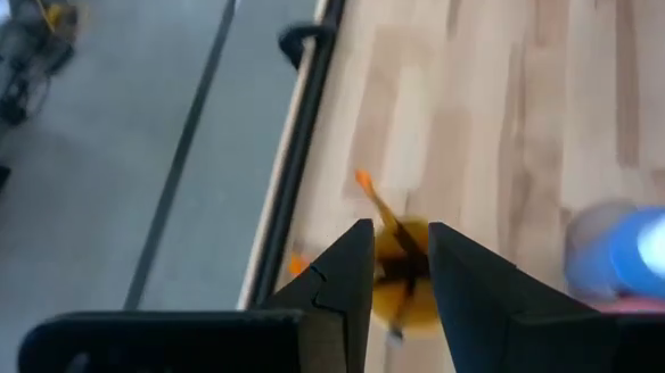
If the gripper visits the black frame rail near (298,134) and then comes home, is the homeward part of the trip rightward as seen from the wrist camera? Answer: yes
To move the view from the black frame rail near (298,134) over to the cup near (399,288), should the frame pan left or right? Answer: right
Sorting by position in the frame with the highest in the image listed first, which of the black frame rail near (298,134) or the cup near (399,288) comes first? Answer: the black frame rail
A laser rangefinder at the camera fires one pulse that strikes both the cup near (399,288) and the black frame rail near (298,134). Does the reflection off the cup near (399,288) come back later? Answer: no
